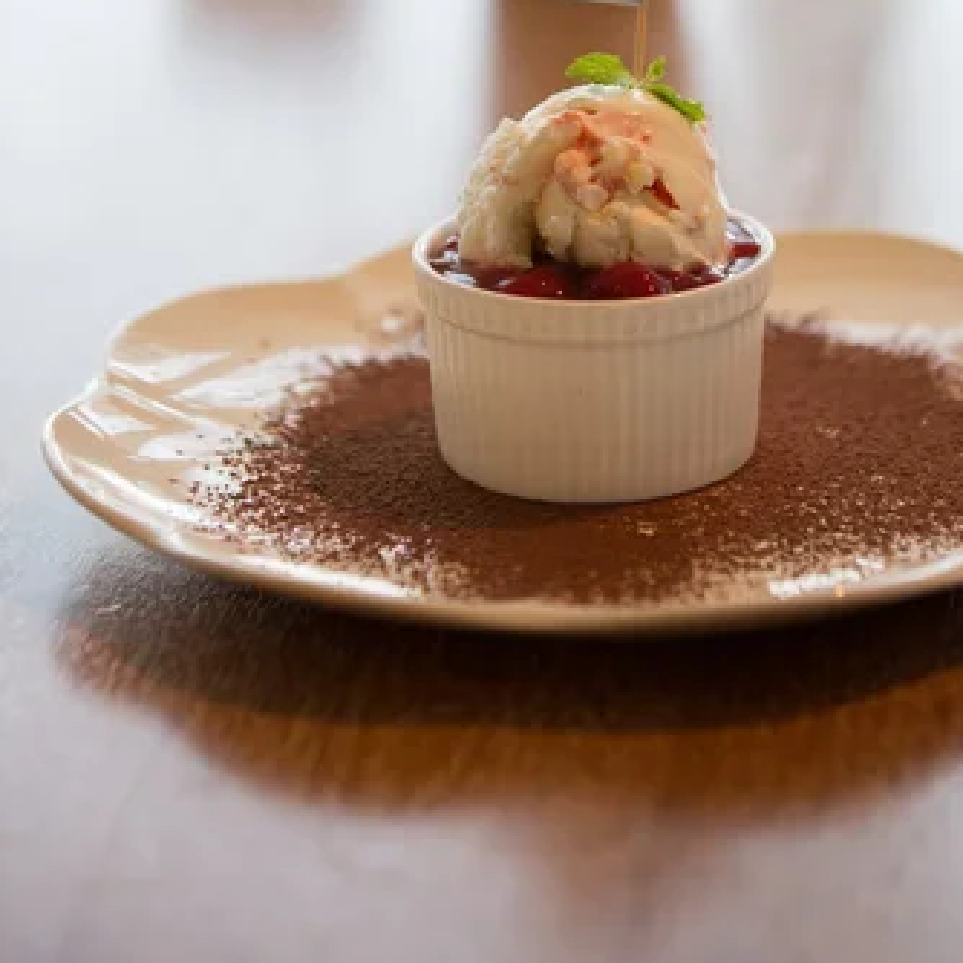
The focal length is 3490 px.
(1) quick check: the surface at (272, 759) or the mint leaf garnish at pixel (638, 85) closer to cam?
Solution: Pretty sure it's the surface at (272, 759).
(2) Estimate the camera's range to the white ceramic ramekin at pixel (595, 384). In cm, please.
Solution: Estimated at 73.9cm.
(3) How far from the camera would you say the scoop of ice cream at pixel (595, 185) is in cm?
Solution: I'd estimate 73.7cm.
(4) what depth is the surface at (615, 281) at
In cm, please.
Solution: It's about 74.0cm away.
(5) From this vantage point, how far off is the surface at (364, 719) in cm?
Solution: That's 65.9cm.
(6) I'd like the distance from the camera to the surface at (482, 361). In cm, please.
Solution: It's 74.6cm away.
(7) Let me check the distance from the mint leaf garnish at pixel (638, 85) to the white ceramic ramekin at pixel (595, 384). In cm, please.
Solution: My estimate is 7.4cm.
